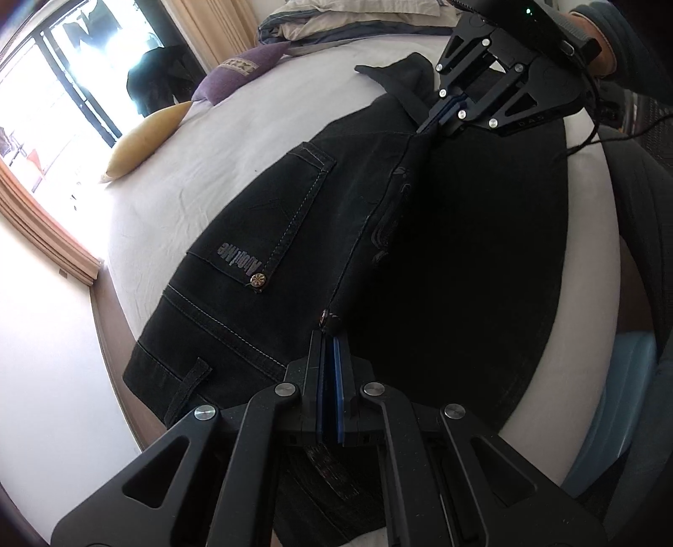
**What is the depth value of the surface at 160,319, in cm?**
13.5 centimeters.

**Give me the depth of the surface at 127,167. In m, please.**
0.662 meters.

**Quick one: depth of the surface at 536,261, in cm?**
14.8 centimeters.

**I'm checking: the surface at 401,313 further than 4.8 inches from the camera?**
Yes.

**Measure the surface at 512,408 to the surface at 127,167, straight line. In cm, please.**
110.6 centimeters.

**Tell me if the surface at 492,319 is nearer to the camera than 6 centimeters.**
No.

